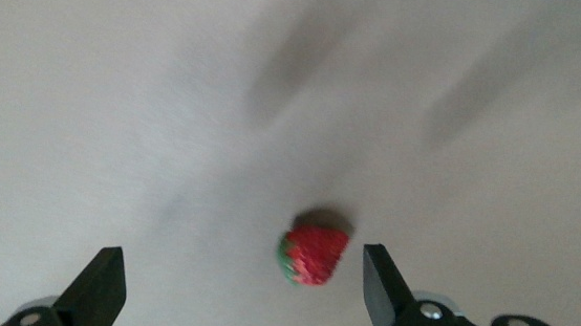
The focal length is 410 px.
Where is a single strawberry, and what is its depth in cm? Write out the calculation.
Location: (314, 255)
Edge pixels: (278, 246), (338, 261)
Apparent span = √((338 - 278)² + (261 - 246)²) = 62 px
Actual span ≈ 3.6 cm
Depth = focal length · actual span / apparent span = 410 · 3.6 / 62 = 23.8 cm
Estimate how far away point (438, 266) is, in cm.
23.1
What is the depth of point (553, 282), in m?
0.223
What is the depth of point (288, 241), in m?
0.236
